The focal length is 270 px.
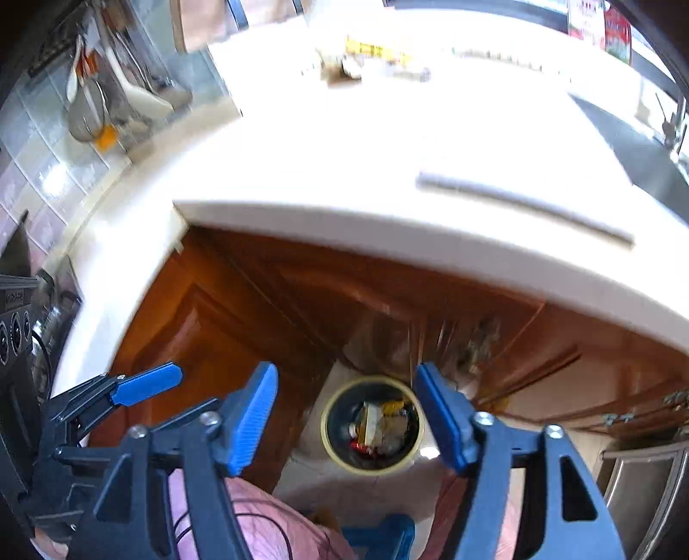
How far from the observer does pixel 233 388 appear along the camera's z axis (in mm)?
422

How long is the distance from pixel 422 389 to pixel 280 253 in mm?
196

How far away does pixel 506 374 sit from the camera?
0.964 feet

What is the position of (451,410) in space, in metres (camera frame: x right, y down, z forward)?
(0.037, 0.039, 0.079)

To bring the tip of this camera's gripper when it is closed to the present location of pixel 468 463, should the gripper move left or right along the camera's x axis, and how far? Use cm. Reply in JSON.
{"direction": "right", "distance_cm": 3.5}

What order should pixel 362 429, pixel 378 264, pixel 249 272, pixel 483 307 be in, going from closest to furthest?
1. pixel 483 307
2. pixel 378 264
3. pixel 249 272
4. pixel 362 429

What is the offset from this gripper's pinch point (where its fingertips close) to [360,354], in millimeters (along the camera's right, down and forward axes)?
(31, 81, 399)

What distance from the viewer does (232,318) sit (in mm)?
386

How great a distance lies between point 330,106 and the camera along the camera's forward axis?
235 millimetres

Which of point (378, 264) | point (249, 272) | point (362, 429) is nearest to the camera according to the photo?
point (378, 264)

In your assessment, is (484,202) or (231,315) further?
(231,315)

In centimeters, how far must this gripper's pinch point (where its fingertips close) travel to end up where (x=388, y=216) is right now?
8.2

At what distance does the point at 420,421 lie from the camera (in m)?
0.522

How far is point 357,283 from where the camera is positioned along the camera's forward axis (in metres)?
0.249

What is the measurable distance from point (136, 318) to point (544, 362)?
1.520 feet

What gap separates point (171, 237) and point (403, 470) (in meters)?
0.819

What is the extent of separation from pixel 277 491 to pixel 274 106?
101.8 centimetres

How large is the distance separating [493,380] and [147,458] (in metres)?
0.406

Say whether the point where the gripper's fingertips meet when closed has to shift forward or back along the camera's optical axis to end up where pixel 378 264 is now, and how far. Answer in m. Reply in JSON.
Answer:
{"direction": "forward", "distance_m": 0.063}

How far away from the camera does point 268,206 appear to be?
168 mm

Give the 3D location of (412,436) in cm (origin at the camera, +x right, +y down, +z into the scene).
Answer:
(18.6, 38.5, 63.8)

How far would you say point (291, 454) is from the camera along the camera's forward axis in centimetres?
74.0

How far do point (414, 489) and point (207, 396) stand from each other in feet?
2.161

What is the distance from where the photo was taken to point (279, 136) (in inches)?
8.59

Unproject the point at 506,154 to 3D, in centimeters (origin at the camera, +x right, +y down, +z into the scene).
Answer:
(10.2, -9.0, 12.5)

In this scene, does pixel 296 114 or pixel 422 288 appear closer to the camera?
pixel 422 288

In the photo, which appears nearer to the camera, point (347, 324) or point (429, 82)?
point (429, 82)
